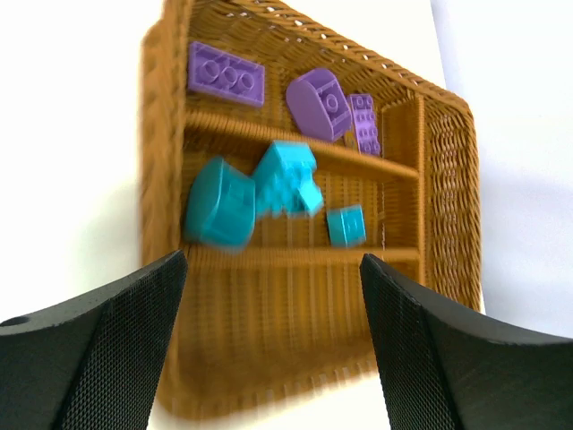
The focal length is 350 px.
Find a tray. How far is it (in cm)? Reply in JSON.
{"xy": [271, 326], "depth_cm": 29.9}
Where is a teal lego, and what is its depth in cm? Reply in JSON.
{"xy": [219, 219], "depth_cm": 21.8}
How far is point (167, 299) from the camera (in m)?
0.131
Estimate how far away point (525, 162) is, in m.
0.498
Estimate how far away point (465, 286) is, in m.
0.425
